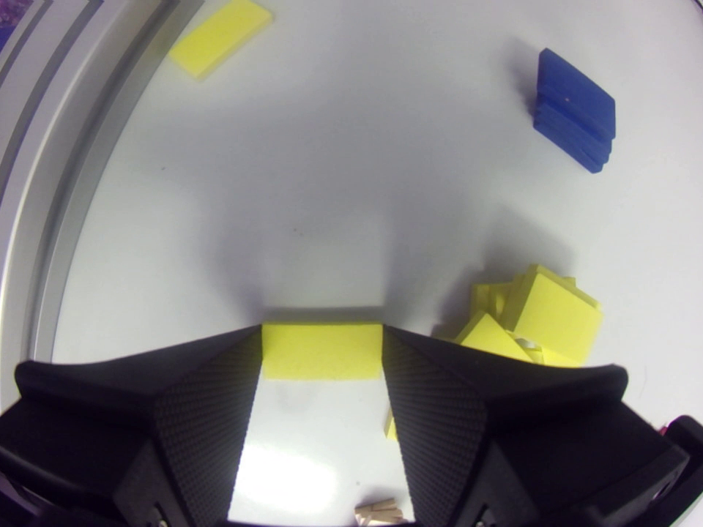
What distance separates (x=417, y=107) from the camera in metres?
0.12

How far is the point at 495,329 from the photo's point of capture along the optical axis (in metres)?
0.11

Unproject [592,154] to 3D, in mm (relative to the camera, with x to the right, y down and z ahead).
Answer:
(108, -46, 114)

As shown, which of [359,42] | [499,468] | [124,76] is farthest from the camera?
[359,42]

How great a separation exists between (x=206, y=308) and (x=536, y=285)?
4.47 inches

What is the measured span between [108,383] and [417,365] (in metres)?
0.08

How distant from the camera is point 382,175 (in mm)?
118

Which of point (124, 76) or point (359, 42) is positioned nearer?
point (124, 76)

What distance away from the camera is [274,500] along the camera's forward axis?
118 millimetres

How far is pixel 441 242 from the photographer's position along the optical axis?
12.1 centimetres

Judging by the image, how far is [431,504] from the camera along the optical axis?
8.1 centimetres

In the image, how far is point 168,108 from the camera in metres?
0.11

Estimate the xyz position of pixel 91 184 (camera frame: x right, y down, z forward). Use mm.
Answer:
(-103, -30, 101)

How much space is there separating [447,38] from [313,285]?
12.1cm

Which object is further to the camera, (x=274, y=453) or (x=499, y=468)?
(x=274, y=453)

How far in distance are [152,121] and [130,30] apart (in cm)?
4.0

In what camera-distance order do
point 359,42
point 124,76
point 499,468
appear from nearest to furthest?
1. point 499,468
2. point 124,76
3. point 359,42

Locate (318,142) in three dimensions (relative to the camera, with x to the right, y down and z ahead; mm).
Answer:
(-11, -44, 116)

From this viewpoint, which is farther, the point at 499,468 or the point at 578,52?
the point at 578,52

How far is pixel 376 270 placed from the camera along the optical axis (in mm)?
119

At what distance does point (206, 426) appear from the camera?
7.6 centimetres

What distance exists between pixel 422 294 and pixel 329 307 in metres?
0.03

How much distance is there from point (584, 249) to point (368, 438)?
0.13 m
